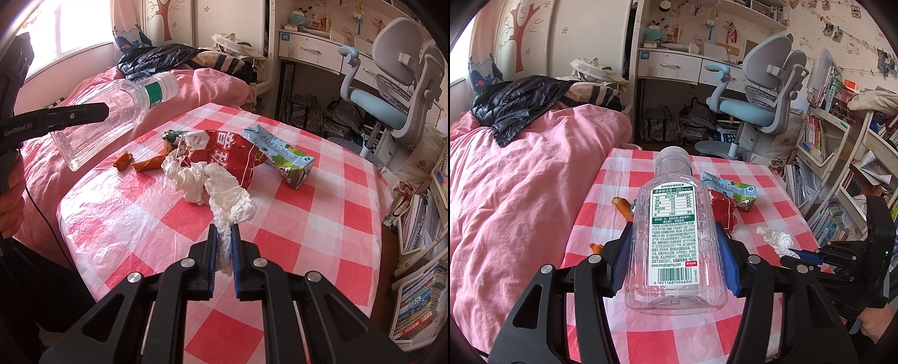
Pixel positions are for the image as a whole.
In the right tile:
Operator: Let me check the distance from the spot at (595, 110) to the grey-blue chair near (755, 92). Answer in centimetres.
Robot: 71.0 cm
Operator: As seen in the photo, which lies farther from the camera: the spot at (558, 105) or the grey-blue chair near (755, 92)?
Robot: the grey-blue chair near (755, 92)
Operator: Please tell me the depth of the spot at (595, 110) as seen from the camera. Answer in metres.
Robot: 0.539 m
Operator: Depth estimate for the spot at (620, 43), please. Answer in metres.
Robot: 0.790 m
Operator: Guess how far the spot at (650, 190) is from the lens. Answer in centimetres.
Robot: 12.4 cm
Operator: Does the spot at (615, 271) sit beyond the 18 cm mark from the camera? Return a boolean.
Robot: false
